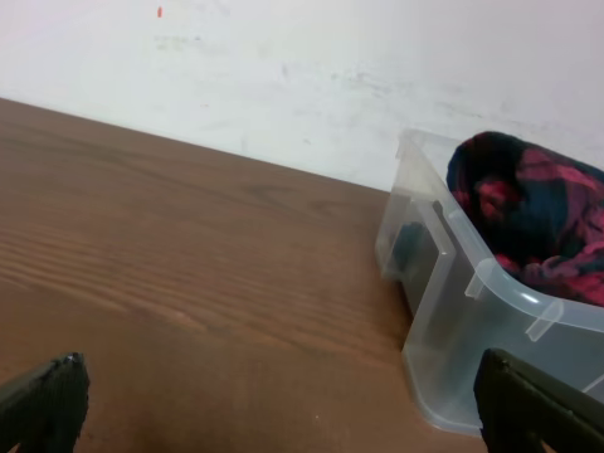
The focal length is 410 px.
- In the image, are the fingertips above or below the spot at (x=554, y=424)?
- above
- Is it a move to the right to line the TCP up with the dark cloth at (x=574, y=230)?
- yes
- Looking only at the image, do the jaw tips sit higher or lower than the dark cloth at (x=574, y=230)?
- lower
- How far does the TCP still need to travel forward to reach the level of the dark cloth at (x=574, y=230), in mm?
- 141 mm
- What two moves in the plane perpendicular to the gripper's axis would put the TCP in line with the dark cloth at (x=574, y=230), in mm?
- right: 176 mm / down: 34 mm
